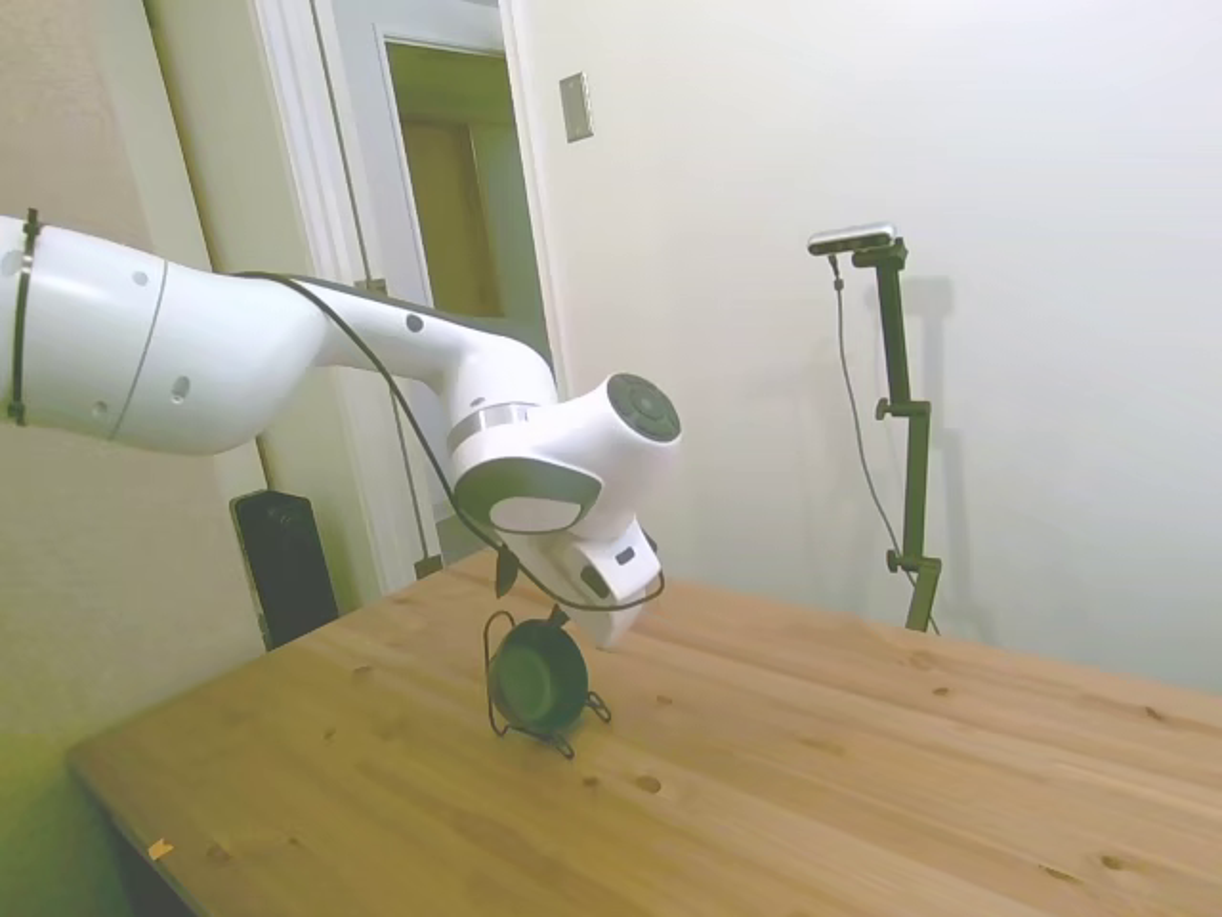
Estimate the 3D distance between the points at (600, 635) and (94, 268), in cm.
47.6
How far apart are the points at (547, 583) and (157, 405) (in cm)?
40.0
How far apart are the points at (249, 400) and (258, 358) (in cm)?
2.4
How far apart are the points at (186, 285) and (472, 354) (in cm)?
21.5
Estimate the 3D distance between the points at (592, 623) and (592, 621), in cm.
0.2
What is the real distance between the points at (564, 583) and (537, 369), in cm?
21.7
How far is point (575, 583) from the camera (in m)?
0.70
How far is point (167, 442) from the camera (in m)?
0.41
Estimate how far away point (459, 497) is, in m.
0.55
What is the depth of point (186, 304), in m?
0.40
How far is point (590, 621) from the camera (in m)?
0.70
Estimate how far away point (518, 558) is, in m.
0.75
